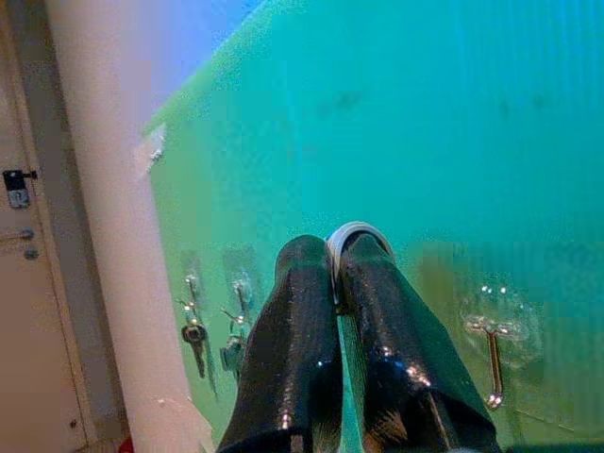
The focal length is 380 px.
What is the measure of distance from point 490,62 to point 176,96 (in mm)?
272

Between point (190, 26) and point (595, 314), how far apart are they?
0.955ft

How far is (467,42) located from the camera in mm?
113

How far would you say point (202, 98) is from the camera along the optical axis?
27.7 centimetres

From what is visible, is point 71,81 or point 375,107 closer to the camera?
point 375,107

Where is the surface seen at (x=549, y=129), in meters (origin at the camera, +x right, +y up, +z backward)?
(0.065, 0.024, -0.100)

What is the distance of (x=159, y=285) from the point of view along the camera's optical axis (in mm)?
477

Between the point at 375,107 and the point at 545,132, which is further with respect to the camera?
the point at 375,107

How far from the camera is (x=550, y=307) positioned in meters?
0.11

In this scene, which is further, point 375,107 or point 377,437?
point 375,107

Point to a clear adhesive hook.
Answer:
(493, 351)

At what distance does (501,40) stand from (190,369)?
1.368ft

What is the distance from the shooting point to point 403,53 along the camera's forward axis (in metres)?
0.13

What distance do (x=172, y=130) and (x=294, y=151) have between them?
190 millimetres

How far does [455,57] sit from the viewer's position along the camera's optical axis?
0.12m

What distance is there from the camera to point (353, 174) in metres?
0.16

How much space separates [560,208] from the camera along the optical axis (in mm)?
101

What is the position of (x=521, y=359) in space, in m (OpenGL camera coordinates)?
(0.068, -0.043, -0.118)
